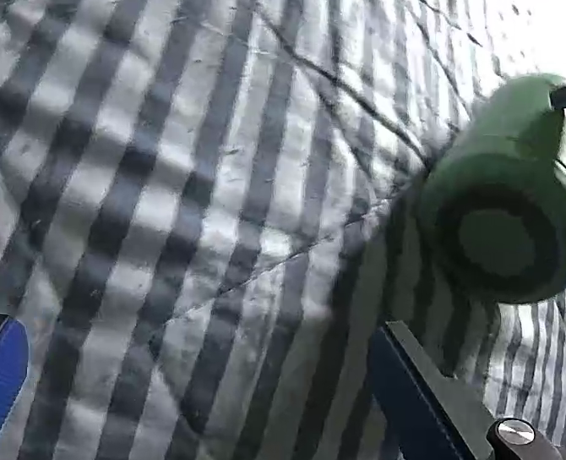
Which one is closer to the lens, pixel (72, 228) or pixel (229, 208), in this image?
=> Pixel (72, 228)
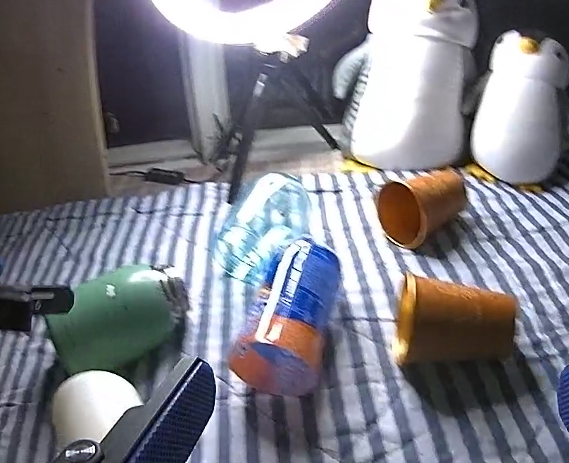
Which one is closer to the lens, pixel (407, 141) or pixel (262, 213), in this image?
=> Pixel (262, 213)
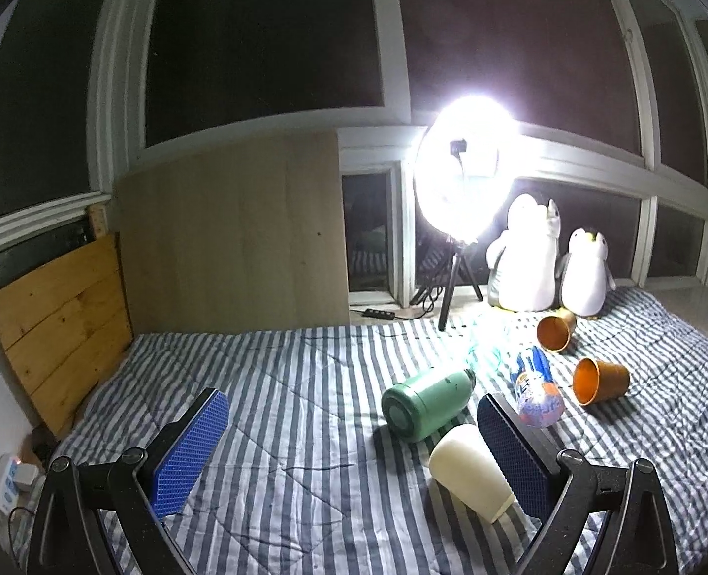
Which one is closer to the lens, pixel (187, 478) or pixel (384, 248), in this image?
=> Pixel (187, 478)
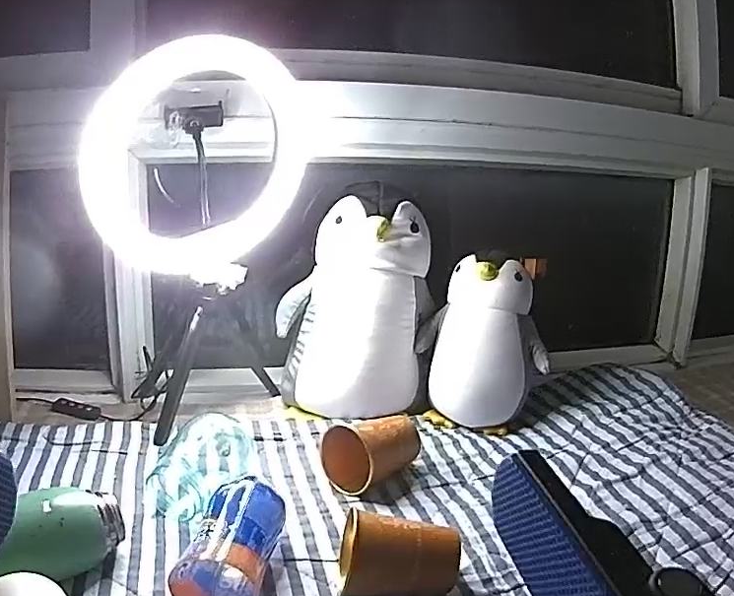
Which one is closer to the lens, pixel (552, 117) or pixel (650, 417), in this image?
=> Pixel (650, 417)
